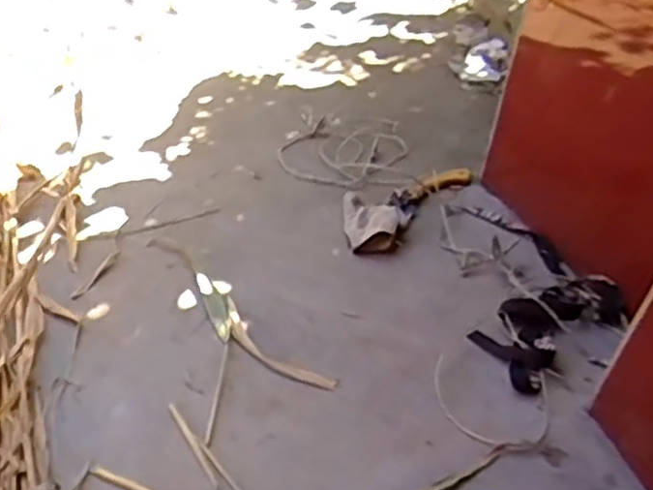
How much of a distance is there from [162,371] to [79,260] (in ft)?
1.247

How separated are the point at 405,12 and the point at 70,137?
4.927 feet

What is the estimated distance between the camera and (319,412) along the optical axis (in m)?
1.153

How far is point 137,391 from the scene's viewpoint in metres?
1.189

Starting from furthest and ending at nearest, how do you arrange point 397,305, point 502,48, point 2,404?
point 502,48, point 397,305, point 2,404

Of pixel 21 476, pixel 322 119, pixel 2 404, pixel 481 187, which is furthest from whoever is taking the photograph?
pixel 322 119

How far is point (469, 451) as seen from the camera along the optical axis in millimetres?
1108

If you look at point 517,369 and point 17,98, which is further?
point 17,98

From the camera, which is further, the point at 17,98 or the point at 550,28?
the point at 550,28

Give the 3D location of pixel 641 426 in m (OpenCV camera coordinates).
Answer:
(0.441, 0.255, 1.047)

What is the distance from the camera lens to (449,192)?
159.2 centimetres

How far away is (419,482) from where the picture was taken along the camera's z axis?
3.575 ft

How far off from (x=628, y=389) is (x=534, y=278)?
399mm

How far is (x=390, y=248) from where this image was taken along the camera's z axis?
145.7cm

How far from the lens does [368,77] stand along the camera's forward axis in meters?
2.238

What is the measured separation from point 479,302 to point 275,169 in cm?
64.3

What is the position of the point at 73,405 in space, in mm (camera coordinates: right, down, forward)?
(-425, 269, 1165)

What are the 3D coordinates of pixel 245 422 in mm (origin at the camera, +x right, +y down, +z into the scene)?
(-130, 284, 1131)

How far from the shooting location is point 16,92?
6.634 ft

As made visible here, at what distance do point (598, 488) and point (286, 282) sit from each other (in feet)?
2.117

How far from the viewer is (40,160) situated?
5.859ft

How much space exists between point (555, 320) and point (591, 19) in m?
1.509

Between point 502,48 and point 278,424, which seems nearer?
point 278,424
